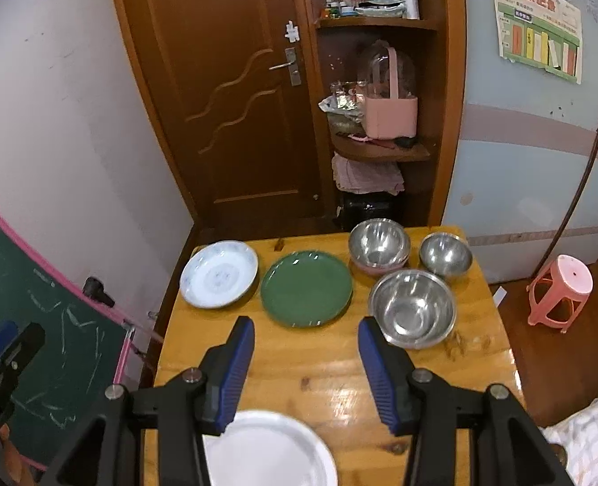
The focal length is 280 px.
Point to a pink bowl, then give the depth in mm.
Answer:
(378,245), 527 mm

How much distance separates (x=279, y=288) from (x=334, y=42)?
108.9 centimetres

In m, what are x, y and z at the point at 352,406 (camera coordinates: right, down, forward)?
(0.081, 0.248, 0.356)

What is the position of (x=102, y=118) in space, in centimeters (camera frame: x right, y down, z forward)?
(-85.0, -54.5, 86.3)

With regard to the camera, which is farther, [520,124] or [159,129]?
[159,129]

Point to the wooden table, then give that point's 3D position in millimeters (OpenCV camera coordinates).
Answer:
(327, 372), at (46, 208, 404)

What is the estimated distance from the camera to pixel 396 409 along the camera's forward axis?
6.4 cm

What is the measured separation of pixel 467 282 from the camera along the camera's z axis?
472 millimetres

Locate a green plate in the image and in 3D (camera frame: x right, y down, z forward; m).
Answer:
[306,287], at (0.014, 0.086, 0.522)

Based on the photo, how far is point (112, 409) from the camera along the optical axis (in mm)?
53

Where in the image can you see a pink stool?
(562, 290)

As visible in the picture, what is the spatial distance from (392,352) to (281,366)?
0.378 m

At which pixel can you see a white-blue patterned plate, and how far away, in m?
(218, 273), 0.582 m

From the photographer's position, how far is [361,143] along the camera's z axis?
841 mm

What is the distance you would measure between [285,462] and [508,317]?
4.161 ft

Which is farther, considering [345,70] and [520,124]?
[345,70]

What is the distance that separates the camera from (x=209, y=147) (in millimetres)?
1380

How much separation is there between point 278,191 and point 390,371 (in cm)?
156.1

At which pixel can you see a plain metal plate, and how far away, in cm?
[267,466], 30.0 cm

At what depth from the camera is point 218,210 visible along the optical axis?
1691mm

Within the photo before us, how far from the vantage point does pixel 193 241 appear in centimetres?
167.3

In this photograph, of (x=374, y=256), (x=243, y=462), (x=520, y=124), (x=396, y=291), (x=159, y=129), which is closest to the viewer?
(x=243, y=462)

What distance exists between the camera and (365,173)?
1.107 meters
